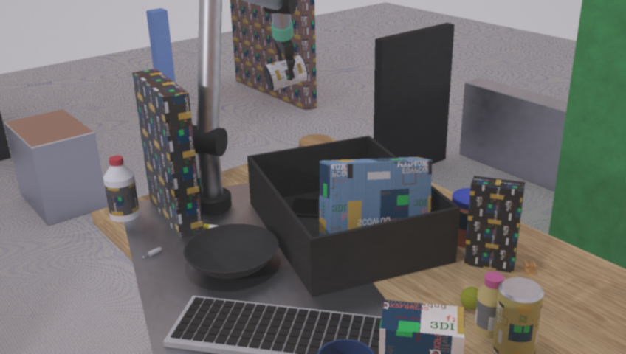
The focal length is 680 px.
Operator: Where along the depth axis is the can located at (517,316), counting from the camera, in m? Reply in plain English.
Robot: It's roughly 1.01 m from the lens.
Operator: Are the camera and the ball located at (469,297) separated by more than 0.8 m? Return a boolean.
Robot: True
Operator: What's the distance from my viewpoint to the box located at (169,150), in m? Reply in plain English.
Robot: Somewhere near 1.34 m.
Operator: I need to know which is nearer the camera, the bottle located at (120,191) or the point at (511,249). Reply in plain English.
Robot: The point at (511,249) sits closer.
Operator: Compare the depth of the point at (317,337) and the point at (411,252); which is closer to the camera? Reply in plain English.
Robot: The point at (317,337) is nearer the lens.
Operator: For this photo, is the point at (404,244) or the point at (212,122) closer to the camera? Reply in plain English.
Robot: The point at (404,244), it seems.
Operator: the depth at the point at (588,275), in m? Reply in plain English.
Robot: Roughly 1.27 m.
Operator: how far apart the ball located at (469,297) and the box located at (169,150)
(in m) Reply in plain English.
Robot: 0.64 m or so.
